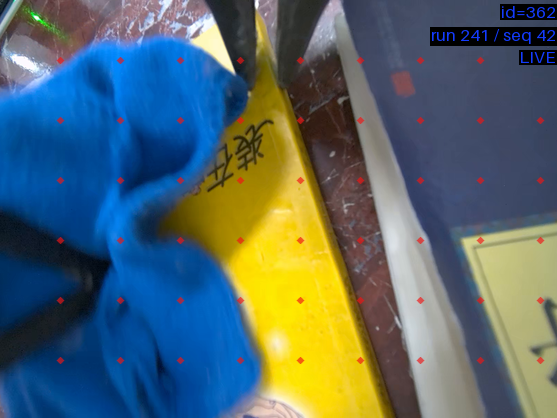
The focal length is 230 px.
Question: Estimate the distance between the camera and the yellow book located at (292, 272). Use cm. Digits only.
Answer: 8.6

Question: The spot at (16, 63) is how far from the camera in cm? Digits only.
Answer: 19.5

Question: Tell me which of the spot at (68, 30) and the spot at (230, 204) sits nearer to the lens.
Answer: spot at (230, 204)

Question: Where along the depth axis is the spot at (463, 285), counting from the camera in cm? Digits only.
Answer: 7.0

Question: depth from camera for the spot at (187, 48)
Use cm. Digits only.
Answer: 7.9

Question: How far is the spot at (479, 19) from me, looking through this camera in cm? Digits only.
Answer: 7.7

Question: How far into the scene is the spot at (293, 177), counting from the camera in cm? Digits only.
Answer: 9.0

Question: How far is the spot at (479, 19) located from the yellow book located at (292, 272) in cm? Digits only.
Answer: 9.7

